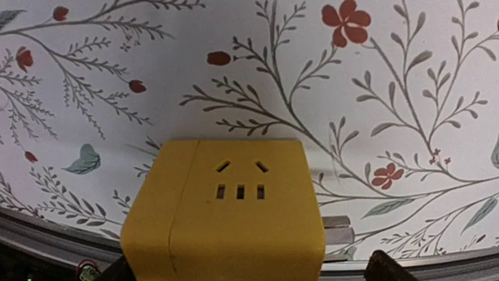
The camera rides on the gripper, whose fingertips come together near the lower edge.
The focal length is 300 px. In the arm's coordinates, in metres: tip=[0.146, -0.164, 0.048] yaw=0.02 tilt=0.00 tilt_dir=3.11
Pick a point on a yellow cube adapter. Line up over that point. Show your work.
Yellow cube adapter: at (232, 236)
Where the gripper would land: (255, 271)
Offset right in the picture ≈ -0.006 m
Offset up in the picture ≈ 0.025 m
Picture right, in the arm's axes = (cos(yaw), sin(yaw)) = (cos(0.02), sin(0.02)) = (1.000, 0.020)
Picture up, in the arm's axes = (-sin(yaw), cos(yaw)) = (-0.020, 1.000)
Move = offset right × picture right + offset up × picture up = -0.006 × (1.000, 0.020) + 0.025 × (-0.020, 1.000) = (-0.007, 0.025) m
New position = tip + move = (0.146, -0.164) + (-0.007, 0.025) = (0.139, -0.139) m
Length of the move = √((-0.007)² + 0.025²) = 0.026 m
Already lined up (within 0.02 m)? 0.026 ≥ 0.02, so no
